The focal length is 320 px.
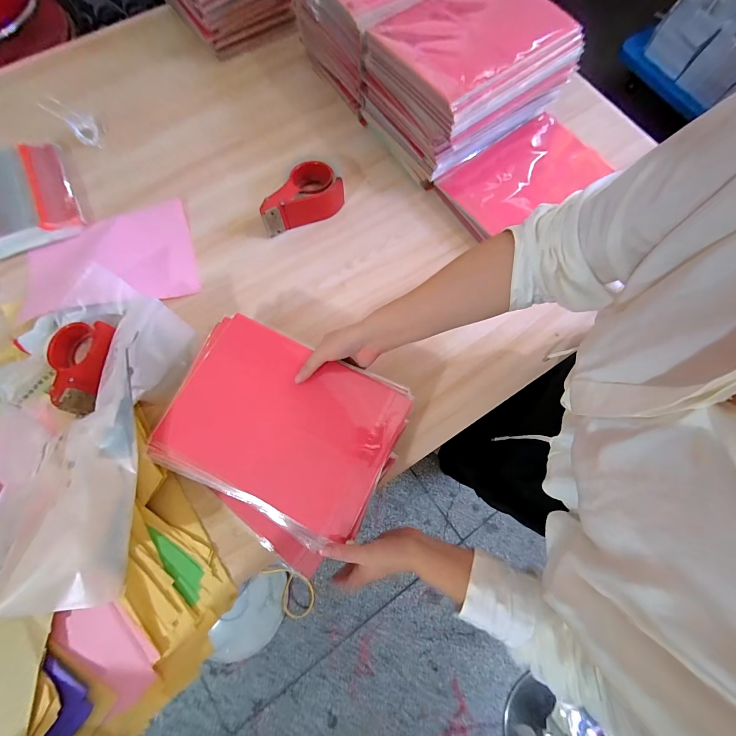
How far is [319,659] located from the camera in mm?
1089

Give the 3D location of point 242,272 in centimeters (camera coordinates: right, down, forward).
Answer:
(-23.2, -17.6, 59.0)

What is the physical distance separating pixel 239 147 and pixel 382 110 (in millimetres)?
320

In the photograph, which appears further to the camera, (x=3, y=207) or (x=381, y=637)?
(x=381, y=637)

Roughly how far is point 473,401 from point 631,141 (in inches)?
25.37

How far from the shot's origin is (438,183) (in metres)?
0.615

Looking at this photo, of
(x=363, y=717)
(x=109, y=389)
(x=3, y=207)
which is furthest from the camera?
(x=363, y=717)

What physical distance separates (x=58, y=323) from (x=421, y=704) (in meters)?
1.463

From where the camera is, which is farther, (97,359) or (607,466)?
(97,359)

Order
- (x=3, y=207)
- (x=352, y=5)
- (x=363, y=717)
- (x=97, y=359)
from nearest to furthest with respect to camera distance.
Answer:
(x=97, y=359) → (x=352, y=5) → (x=3, y=207) → (x=363, y=717)

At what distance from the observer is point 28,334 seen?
1.711ft

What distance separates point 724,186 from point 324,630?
4.614ft

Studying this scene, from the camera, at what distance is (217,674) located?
42.18 inches

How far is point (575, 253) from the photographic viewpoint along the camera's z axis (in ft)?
0.950

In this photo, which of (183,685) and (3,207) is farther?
(3,207)

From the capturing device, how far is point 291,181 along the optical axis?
58.4cm

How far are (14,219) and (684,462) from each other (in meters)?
1.027

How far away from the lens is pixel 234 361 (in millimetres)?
465

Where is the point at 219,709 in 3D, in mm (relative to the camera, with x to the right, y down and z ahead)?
(-488, 1120, 1046)

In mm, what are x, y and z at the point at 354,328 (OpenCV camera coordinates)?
(-17, -52, 416)

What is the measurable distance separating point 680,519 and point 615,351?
129 millimetres

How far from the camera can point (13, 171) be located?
0.636 m

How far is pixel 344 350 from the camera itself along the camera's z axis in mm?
426
